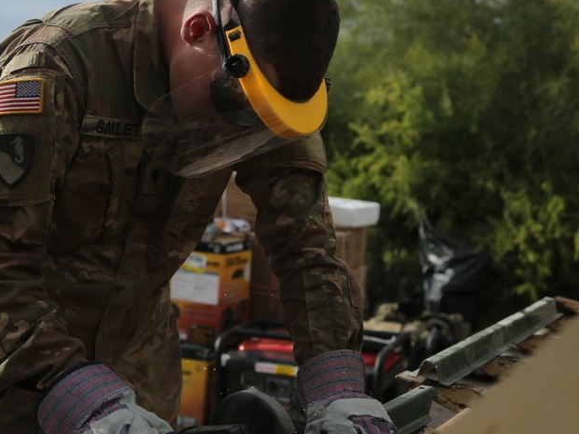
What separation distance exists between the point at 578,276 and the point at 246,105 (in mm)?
5721

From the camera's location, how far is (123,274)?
204 cm

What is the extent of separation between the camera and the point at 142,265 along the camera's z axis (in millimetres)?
2082

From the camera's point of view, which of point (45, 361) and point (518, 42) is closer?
point (45, 361)

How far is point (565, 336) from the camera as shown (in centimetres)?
83

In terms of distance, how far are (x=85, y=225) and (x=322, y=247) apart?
610 mm

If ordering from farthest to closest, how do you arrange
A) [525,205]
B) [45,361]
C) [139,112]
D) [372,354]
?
[525,205] → [372,354] → [139,112] → [45,361]

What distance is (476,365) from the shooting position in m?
2.61

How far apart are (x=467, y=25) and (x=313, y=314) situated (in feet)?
20.1

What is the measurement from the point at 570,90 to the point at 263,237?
18.2 feet

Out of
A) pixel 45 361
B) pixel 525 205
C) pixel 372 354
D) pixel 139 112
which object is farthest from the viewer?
pixel 525 205

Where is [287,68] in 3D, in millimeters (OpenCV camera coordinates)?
(-4, -317, 1811)

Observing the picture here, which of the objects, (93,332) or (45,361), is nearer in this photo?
(45,361)

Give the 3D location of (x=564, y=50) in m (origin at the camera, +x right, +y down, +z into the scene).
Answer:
(2.34, -1.42, 7.29)

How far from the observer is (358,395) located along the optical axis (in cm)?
201

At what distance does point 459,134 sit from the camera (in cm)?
765

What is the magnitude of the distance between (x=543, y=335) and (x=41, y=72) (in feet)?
6.73

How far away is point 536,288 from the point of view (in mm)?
6959

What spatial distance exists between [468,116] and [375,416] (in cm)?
597

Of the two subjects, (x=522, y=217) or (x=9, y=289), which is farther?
(x=522, y=217)

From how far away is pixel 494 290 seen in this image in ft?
23.3

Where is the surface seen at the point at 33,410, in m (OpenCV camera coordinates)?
(-0.58, 0.44, 1.92)

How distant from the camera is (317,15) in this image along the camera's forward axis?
6.08 feet
